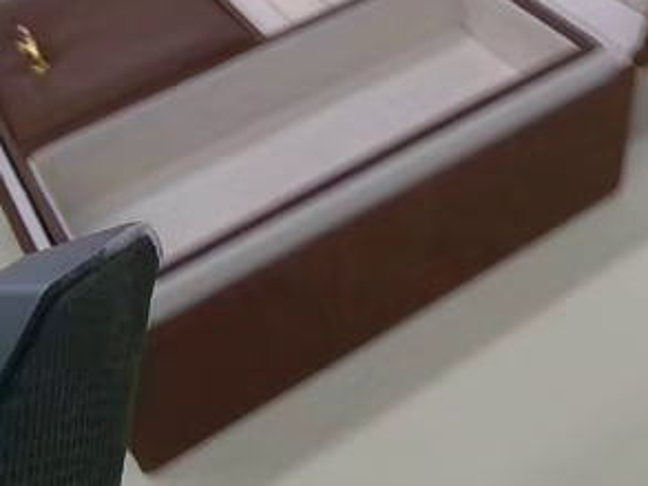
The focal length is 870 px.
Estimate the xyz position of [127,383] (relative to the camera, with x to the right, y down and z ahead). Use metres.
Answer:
(-0.021, 0.015, 0.096)

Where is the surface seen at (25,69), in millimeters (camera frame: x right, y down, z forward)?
(-91, -53, 268)

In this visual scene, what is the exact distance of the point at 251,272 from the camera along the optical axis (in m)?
0.211

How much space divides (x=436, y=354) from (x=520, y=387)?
0.026 meters

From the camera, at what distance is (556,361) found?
240mm

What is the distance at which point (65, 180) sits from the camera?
253mm

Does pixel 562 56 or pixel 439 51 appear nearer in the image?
pixel 562 56

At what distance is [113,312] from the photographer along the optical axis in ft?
0.296

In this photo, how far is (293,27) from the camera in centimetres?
26.6

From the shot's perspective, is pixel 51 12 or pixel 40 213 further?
pixel 51 12

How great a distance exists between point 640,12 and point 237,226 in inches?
5.49

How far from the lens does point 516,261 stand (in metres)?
0.266

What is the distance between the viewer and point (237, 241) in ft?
0.688

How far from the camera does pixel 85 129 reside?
0.248 m

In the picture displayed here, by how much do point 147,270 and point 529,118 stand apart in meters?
0.155

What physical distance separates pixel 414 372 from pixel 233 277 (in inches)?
2.57

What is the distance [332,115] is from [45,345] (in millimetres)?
213

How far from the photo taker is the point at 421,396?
0.239 m

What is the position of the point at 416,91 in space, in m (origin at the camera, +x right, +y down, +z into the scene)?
(0.030, -0.049, 0.279)
